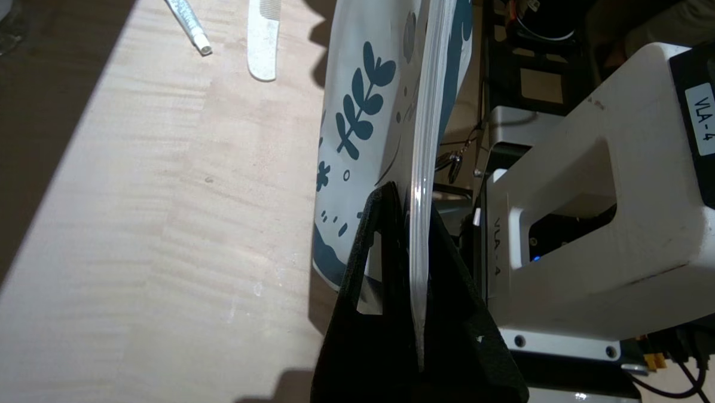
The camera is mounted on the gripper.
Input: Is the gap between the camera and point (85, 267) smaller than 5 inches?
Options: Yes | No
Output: No
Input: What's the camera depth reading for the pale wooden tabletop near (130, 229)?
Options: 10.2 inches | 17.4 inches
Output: 10.2 inches
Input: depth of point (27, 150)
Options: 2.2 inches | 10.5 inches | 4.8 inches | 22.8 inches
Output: 10.5 inches
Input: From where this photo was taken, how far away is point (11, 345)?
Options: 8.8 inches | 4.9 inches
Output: 8.8 inches
